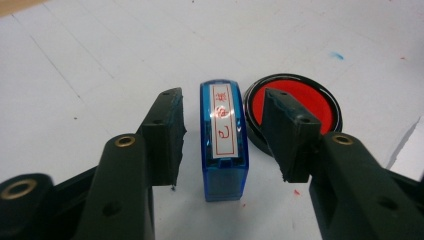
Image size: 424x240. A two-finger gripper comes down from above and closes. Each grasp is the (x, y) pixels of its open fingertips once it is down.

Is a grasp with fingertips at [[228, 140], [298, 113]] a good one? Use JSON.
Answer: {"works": false, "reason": "finger_hits_object"}

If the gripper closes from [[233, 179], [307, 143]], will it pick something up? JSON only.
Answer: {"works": false, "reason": "finger_hits_object"}

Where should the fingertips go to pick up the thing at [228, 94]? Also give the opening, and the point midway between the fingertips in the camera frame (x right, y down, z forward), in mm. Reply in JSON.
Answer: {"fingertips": [[178, 151], [258, 142]], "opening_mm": 44, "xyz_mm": [4, 14, 118]}

